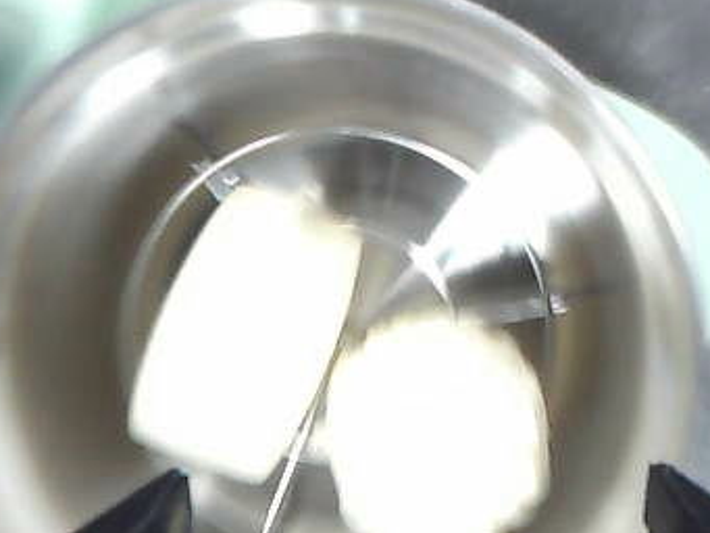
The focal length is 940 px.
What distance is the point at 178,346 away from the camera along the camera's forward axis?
202 millimetres

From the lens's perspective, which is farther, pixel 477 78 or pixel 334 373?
pixel 334 373

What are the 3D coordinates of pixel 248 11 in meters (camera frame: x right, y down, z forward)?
(-0.021, -0.050, 0.187)

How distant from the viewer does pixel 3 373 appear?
0.195 m

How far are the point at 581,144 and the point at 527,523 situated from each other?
87 mm

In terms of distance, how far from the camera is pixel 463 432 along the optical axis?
202 millimetres

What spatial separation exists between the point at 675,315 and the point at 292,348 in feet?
0.263

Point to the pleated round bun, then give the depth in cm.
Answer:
(440, 440), 20.2 cm

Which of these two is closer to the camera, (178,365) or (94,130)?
(94,130)

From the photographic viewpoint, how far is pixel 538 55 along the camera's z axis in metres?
0.178

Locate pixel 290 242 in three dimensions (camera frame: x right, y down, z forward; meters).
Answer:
(-0.014, -0.005, 0.204)

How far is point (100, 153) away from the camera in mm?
188

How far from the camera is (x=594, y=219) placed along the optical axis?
0.593 ft

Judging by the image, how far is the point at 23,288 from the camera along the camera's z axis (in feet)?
0.636

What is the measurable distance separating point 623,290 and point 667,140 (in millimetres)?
89

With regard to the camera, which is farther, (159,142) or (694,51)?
(694,51)

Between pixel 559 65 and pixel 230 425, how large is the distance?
10.0cm

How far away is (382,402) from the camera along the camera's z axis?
205 mm

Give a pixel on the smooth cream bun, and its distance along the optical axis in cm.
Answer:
(246,327), 20.0 cm
